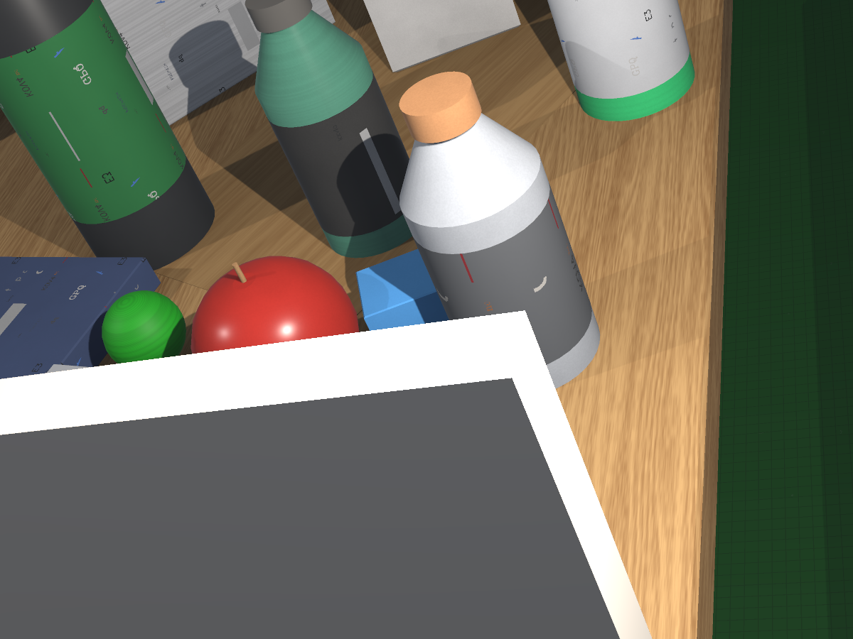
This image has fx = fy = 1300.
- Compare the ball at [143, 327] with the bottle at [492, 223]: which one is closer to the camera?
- The bottle
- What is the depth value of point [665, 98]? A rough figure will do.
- 701mm
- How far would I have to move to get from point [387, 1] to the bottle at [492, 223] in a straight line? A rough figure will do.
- 338mm
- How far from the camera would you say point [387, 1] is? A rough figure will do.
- 806mm
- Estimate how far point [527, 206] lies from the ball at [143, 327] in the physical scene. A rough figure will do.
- 232mm
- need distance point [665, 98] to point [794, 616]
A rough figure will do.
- 958mm
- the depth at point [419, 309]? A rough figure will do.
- 594mm
